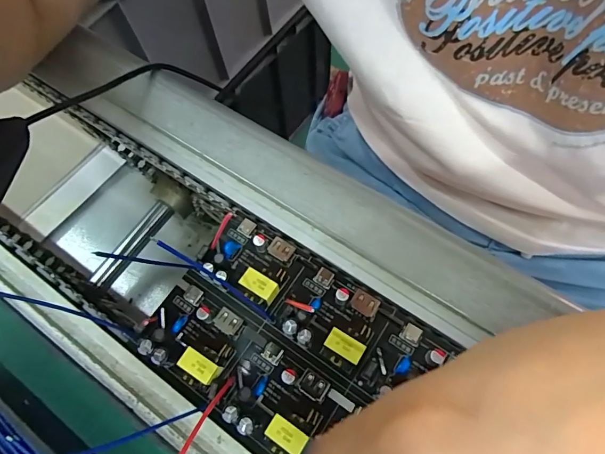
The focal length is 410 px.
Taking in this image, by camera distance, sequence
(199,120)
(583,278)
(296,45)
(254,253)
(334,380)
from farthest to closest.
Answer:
(296,45)
(583,278)
(199,120)
(254,253)
(334,380)

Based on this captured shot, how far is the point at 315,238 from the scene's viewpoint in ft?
0.72

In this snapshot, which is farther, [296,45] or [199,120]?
[296,45]

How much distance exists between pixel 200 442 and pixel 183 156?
0.15 meters

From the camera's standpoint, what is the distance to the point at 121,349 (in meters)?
0.20

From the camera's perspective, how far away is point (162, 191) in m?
0.31

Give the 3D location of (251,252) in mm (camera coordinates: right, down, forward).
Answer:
(-28, 14, 225)

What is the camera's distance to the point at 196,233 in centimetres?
34.4

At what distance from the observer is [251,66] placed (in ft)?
2.53

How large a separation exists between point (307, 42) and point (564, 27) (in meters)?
0.77

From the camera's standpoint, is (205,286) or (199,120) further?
(199,120)

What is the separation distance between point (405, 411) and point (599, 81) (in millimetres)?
179

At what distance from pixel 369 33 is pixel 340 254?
130 mm

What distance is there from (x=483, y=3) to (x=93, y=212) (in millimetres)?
324

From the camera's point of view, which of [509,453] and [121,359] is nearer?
[509,453]

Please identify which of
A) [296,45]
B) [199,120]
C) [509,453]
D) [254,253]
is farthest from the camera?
[296,45]

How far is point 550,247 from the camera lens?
307mm

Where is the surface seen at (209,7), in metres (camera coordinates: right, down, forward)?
(-0.136, -0.321, 0.597)

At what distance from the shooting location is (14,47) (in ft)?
0.69

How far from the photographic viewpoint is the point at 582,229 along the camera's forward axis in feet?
0.95

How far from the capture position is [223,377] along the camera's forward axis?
0.20 metres

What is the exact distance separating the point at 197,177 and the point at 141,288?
0.14m

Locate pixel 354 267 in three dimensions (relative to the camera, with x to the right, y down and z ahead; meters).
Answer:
(0.027, 0.021, 0.212)
